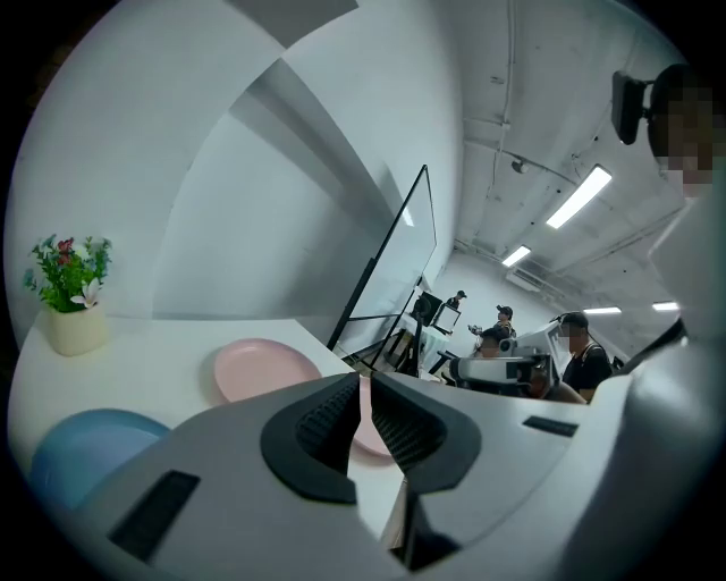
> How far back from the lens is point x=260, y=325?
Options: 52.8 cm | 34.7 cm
52.8 cm
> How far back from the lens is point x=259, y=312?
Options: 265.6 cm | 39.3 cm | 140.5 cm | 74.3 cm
74.3 cm
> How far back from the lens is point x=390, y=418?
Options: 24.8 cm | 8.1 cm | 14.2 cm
8.1 cm
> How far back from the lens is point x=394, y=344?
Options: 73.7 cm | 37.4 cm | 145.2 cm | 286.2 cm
286.2 cm
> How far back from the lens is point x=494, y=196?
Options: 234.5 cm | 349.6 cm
234.5 cm
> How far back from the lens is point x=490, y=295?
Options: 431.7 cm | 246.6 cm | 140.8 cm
431.7 cm
